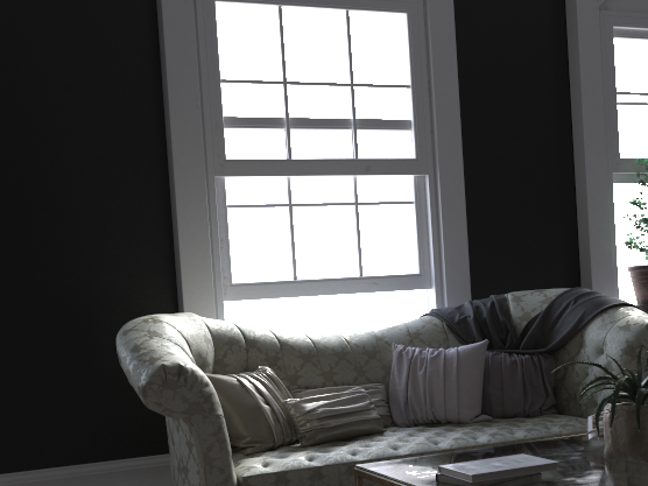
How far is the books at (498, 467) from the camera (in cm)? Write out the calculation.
Edges: (447, 477), (556, 461)
Physical size ≈ 34.3 cm
Apparent size = √((556 − 447)² + (477 − 461)²) = 110 px
Focal length ≈ 1030 px
Distance from the camera = focal length × physical size ÷ apparent size = 1030 × 34.3 ÷ 110 = 321.2 cm
